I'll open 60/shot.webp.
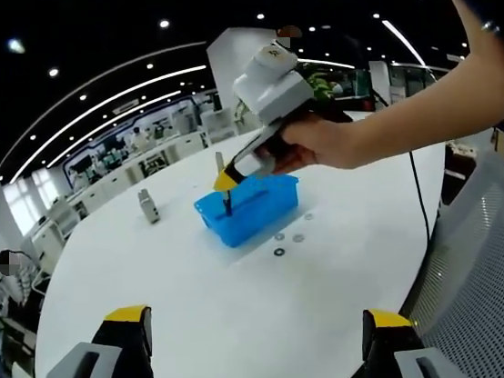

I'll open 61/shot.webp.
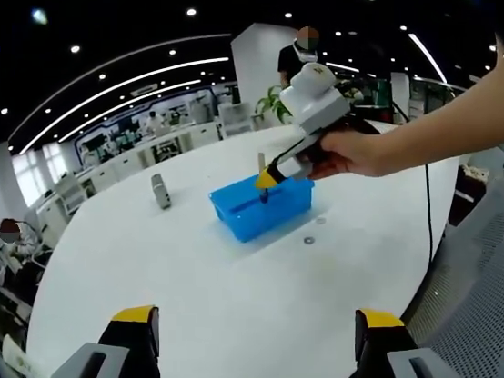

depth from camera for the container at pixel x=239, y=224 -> Approx. 28.2 cm
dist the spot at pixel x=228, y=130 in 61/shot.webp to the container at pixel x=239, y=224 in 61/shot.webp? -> Approx. 268.3 cm
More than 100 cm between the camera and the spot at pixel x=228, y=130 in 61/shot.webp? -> Yes
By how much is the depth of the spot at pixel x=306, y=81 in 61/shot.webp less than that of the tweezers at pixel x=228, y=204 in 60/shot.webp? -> 11.2 cm
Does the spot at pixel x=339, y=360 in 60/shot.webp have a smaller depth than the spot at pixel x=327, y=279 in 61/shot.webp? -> Yes
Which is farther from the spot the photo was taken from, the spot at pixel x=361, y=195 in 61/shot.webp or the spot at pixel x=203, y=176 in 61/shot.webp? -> The spot at pixel x=203, y=176 in 61/shot.webp
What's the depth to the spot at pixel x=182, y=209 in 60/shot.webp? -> Approx. 47.3 cm
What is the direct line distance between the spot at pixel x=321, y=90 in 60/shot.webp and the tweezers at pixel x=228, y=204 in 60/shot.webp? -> Approx. 60.8 cm
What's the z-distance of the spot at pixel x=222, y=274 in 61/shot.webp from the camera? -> Approx. 24.8 cm
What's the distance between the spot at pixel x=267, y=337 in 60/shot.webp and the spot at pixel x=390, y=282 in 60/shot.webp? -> Approx. 15.5 cm
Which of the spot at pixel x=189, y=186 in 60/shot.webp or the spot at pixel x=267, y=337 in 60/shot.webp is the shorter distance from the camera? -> The spot at pixel x=267, y=337 in 60/shot.webp
